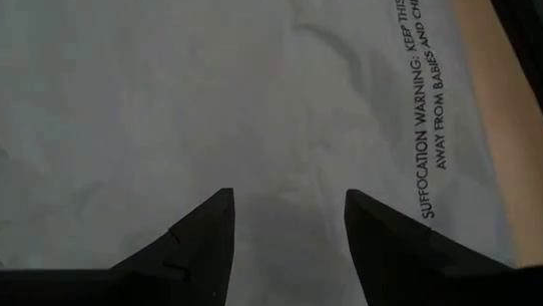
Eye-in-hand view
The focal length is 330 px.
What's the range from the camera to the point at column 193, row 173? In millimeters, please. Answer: 188 mm.
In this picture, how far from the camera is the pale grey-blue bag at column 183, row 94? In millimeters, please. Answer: 197 mm.
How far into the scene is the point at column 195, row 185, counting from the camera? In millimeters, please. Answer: 187 mm.
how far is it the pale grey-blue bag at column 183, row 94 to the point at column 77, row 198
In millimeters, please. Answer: 84 mm.
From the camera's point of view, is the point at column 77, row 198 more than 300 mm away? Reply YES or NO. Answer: NO.
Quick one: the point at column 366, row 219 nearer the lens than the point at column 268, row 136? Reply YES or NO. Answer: YES.
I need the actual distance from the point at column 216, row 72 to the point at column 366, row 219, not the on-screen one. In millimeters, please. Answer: 143 mm.
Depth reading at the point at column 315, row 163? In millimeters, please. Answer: 186 mm.
